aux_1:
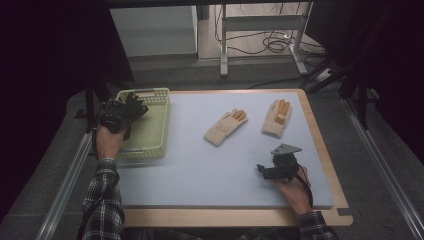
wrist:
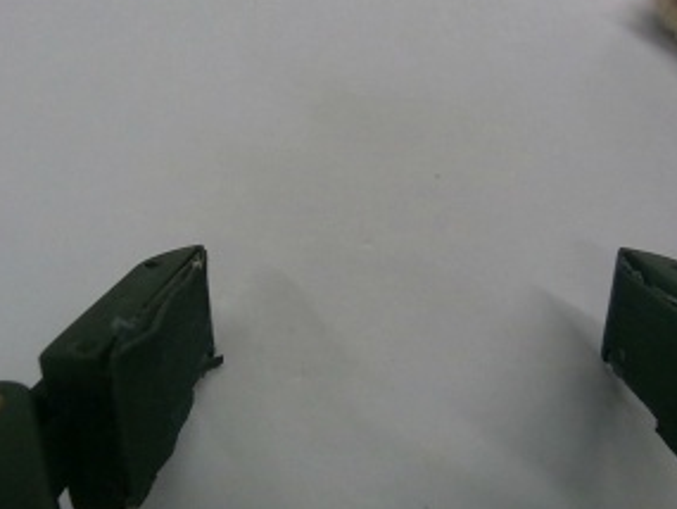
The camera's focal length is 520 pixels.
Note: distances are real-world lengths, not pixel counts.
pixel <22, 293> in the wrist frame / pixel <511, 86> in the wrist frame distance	13cm
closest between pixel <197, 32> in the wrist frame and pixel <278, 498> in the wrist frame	pixel <278, 498> in the wrist frame
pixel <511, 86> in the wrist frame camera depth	14cm
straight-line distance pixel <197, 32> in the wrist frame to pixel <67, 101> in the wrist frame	4cm
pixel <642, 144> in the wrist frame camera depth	13cm
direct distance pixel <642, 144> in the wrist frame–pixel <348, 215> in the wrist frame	8cm
